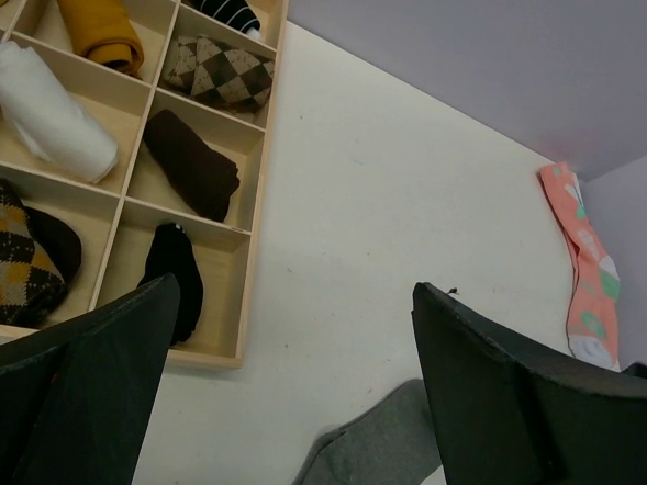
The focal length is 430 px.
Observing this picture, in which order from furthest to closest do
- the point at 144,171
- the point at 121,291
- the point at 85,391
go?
the point at 144,171, the point at 121,291, the point at 85,391

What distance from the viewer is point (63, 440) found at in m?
0.081

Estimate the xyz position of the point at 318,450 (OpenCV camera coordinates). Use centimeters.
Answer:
(-0.5, 19.1, 39.4)

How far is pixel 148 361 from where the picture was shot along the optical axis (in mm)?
121

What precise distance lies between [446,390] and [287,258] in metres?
0.338

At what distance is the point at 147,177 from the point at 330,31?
34.2 centimetres

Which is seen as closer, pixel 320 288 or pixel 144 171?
pixel 144 171

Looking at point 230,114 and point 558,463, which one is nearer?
point 558,463

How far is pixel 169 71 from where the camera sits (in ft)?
1.291

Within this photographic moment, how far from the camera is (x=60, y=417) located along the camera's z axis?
0.262 ft

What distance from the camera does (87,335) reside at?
9.0 centimetres

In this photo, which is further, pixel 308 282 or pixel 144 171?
pixel 308 282

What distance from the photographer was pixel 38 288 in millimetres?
268

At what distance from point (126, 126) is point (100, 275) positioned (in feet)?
0.532

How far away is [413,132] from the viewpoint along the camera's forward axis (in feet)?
2.038

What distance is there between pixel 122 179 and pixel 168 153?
0.047m

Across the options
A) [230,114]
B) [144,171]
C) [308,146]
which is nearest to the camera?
[144,171]

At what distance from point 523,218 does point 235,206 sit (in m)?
0.492

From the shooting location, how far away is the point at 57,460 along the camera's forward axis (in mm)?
79

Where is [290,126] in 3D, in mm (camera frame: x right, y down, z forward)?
(-39, -136, 503)

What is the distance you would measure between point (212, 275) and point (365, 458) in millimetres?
228

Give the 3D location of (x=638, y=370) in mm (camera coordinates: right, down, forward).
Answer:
(204, 83, 282)

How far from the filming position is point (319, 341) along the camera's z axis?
16.97 inches
